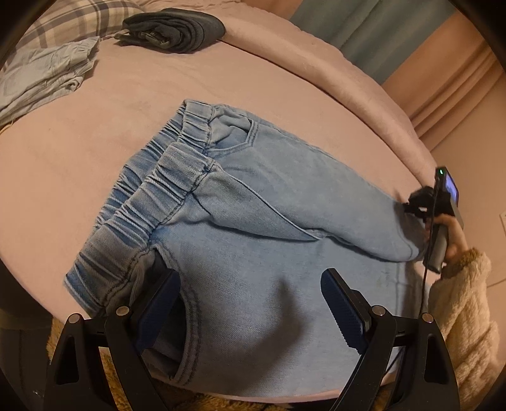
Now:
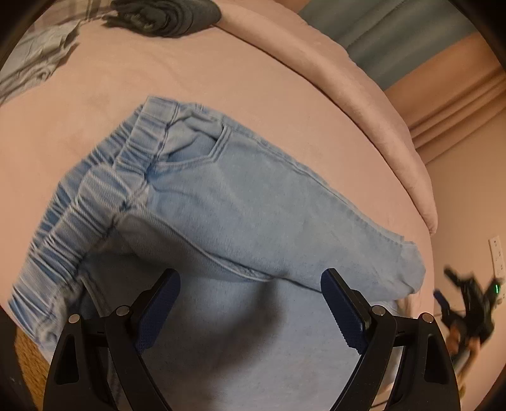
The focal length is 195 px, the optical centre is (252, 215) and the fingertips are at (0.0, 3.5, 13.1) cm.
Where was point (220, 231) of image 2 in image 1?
[275, 194]
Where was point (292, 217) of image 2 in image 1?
[322, 182]
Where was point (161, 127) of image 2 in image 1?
[204, 122]
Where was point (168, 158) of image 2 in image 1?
[216, 145]
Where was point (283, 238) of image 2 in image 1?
[320, 198]
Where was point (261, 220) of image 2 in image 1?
[300, 187]
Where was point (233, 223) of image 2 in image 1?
[282, 188]
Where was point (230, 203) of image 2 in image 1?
[276, 174]
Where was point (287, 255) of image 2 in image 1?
[327, 209]
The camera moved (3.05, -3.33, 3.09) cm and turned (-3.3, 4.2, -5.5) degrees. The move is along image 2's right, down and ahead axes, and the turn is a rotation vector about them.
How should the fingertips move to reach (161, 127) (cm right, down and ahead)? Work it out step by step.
Match in image 1: (204, 122)
Lens distortion: too large to triangulate
Estimated depth ≈ 14.7 cm
Right of the camera ≈ -8.0 cm
Down from the camera ≈ -7.8 cm
Offset = (right, down, depth) - fingertips = (-8.0, -7.8, 14.7) - (0.0, 3.5, 13.1) = (-8.0, -11.3, 1.6) cm
Would closing now pinch that exact spot? no
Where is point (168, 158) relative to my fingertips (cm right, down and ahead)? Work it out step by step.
Match in image 1: (216, 145)
Lens distortion: too large to triangulate
Estimated depth ≈ 14.7 cm
Right of the camera ≈ -6.9 cm
Down from the camera ≈ -4.7 cm
Offset = (right, down, depth) - fingertips = (-6.9, -4.7, 14.7) - (0.0, 3.5, 13.1) = (-6.9, -8.2, 1.6) cm
Would closing now pinch that exact spot? no
